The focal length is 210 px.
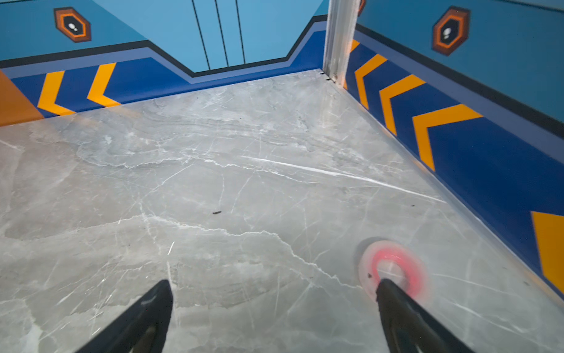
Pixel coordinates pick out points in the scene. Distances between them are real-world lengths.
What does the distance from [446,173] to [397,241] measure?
0.530 ft

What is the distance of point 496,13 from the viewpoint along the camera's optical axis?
0.665 feet

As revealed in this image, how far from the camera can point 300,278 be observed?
17.3 cm

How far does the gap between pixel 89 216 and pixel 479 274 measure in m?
0.37

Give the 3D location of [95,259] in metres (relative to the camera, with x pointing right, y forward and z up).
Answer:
(-0.175, 0.188, -0.072)

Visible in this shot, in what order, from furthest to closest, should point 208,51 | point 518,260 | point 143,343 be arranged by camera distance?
1. point 208,51
2. point 518,260
3. point 143,343

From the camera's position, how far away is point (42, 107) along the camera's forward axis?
0.37m

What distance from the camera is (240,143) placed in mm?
289

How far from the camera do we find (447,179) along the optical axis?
0.29 metres

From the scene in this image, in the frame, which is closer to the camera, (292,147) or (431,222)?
(431,222)

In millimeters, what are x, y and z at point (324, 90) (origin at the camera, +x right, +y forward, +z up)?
(75, 374, 145)

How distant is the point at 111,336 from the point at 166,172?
0.735 ft

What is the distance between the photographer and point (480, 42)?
0.719 feet

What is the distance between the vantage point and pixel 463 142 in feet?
0.84

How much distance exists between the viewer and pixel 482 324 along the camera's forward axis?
15.1cm

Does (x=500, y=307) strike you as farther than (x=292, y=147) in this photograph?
No

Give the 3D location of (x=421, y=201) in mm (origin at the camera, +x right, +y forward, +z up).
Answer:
(144, 219, -24)

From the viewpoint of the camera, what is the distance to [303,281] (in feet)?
0.56

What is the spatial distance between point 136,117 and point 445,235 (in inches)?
17.61

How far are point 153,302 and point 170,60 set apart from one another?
1.408 feet

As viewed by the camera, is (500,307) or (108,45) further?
(108,45)

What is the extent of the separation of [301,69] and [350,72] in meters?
0.11

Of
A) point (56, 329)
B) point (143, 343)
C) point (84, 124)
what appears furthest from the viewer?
point (84, 124)
